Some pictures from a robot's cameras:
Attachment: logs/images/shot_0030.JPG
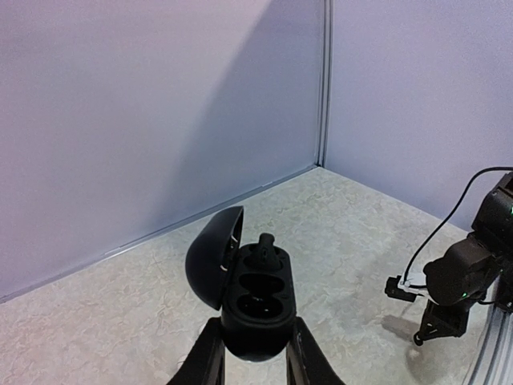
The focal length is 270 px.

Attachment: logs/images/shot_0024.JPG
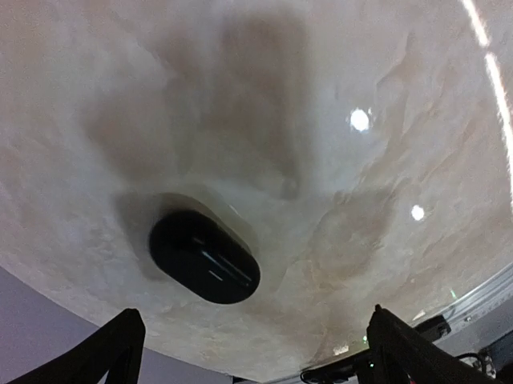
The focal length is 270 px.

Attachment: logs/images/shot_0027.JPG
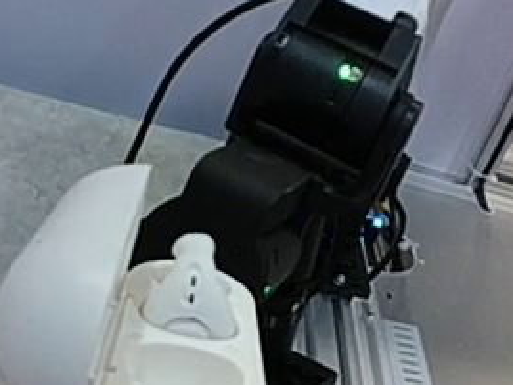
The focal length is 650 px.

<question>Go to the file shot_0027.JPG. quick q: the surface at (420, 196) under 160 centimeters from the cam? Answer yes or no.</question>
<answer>Yes</answer>
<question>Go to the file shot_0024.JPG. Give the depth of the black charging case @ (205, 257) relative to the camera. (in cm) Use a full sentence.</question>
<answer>Seen from the camera, the black charging case @ (205, 257) lies at a depth of 12 centimeters.</answer>
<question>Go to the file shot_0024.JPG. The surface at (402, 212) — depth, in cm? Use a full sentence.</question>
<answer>The distance between the lens and the surface at (402, 212) is 14 centimeters.</answer>
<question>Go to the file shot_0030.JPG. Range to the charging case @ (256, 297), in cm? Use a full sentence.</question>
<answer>The distance between the lens and the charging case @ (256, 297) is 8 centimeters.</answer>
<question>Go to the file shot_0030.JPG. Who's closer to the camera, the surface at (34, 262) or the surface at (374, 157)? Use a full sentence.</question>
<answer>Between the surface at (374, 157) and the surface at (34, 262), the nearer to the camera turns out to be the surface at (34, 262).</answer>
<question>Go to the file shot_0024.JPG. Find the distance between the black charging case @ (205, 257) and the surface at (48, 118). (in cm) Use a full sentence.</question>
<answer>distance from the black charging case @ (205, 257) to the surface at (48, 118) is roughly 10 centimeters</answer>
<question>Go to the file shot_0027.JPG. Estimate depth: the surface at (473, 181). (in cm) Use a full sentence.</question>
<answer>The estimated depth of the surface at (473, 181) from the camera is 90 centimeters.</answer>
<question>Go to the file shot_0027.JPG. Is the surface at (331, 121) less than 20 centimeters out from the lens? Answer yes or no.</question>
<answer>No</answer>
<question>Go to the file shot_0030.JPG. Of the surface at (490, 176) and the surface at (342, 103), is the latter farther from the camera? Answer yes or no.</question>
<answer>Yes</answer>
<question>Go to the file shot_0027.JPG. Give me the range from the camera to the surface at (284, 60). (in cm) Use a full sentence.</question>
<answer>The estimated depth of the surface at (284, 60) from the camera is 30 centimeters.</answer>
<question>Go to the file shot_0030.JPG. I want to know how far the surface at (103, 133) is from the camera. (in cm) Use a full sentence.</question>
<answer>The range from the camera to the surface at (103, 133) is 51 centimeters.</answer>
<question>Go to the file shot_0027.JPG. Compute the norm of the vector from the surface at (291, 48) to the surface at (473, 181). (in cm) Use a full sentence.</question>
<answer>distance from the surface at (291, 48) to the surface at (473, 181) is roughly 67 centimeters</answer>
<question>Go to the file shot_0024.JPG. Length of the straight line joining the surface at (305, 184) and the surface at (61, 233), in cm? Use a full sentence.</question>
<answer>The distance of the surface at (305, 184) from the surface at (61, 233) is about 15 centimeters.</answer>
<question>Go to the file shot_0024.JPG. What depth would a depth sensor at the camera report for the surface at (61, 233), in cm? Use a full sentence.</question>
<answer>In camera coordinates, the surface at (61, 233) has a depth of 14 centimeters.</answer>
